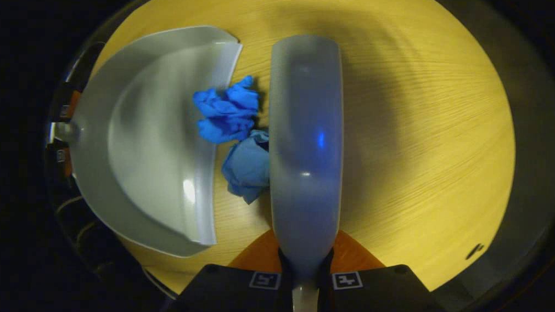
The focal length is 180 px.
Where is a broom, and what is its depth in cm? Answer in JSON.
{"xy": [305, 138], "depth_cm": 7.2}
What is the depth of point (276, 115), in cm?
7.5
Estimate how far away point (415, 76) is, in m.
0.116
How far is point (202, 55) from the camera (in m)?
0.109
